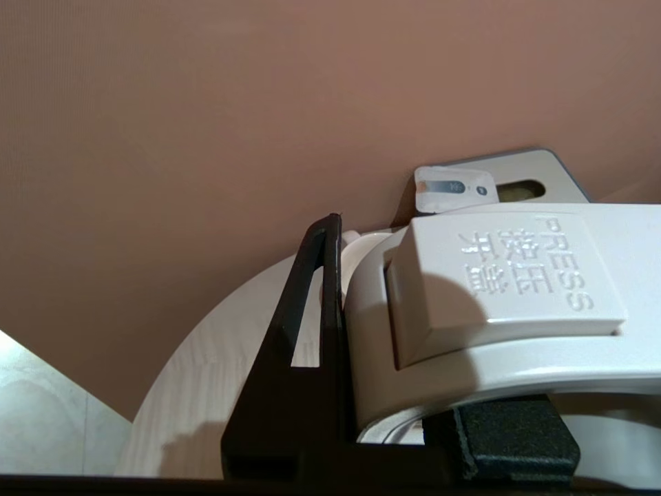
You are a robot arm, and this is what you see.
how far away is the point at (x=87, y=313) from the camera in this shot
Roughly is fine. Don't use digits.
fifty-seven centimetres
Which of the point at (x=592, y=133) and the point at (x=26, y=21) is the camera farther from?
the point at (x=592, y=133)
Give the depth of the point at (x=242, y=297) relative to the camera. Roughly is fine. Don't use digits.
fifty-three centimetres
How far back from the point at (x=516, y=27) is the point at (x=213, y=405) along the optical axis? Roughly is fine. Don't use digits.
seven centimetres
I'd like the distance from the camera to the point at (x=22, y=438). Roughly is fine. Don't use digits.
one hundred nineteen centimetres
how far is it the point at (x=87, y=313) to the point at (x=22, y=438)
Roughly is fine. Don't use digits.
ninety-one centimetres
